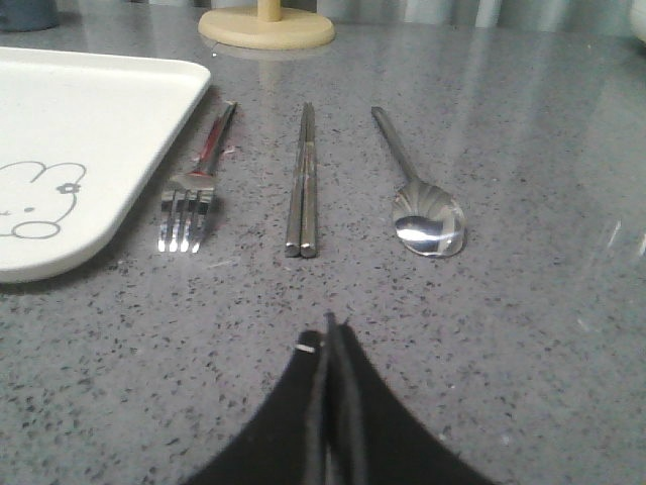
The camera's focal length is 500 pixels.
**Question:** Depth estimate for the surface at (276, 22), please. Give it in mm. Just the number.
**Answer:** 543

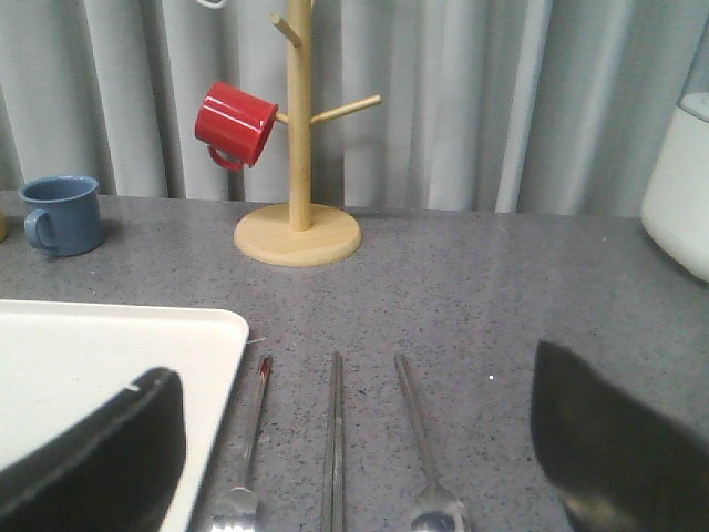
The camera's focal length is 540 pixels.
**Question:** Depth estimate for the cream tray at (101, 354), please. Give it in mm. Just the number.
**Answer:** 444

